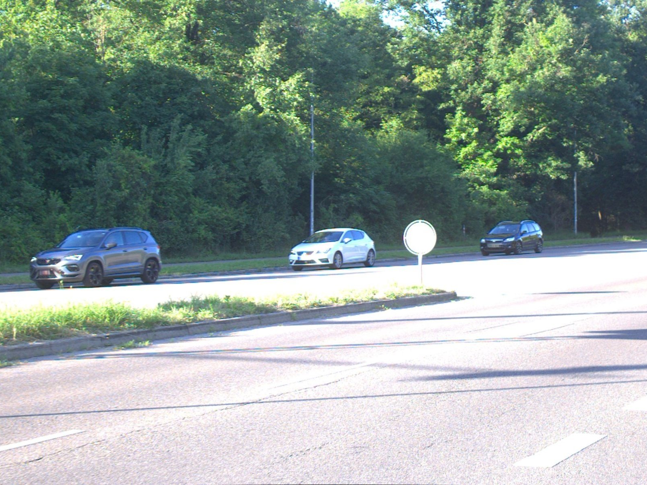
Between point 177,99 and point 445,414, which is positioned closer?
point 445,414

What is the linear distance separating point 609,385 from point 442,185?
60.0 meters

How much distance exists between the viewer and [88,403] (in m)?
11.3

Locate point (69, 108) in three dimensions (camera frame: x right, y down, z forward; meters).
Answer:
(-9.80, -5.12, 53.43)

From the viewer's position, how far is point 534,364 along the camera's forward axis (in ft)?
48.7

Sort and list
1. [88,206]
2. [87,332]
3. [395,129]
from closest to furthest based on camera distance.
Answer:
[87,332], [88,206], [395,129]

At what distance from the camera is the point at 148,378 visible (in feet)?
43.5

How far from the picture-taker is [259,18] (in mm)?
63154

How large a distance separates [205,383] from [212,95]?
48.0 meters

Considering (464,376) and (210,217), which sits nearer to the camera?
(464,376)

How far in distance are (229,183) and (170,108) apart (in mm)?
4286

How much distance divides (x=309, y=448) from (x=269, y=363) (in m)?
5.40

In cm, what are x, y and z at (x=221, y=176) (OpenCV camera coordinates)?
(-411, -265, 5580)

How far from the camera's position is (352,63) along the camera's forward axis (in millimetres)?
62941

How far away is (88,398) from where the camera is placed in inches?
462

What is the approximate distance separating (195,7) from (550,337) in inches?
1673

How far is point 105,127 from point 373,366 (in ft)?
138

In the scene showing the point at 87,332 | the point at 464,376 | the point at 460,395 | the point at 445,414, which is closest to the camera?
the point at 445,414

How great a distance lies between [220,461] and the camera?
29.0 ft

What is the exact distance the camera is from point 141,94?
189 ft

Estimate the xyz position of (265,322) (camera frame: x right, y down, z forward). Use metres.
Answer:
(-0.83, 1.15, 19.95)

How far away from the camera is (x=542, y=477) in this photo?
8.45m

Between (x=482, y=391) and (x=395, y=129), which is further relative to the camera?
(x=395, y=129)
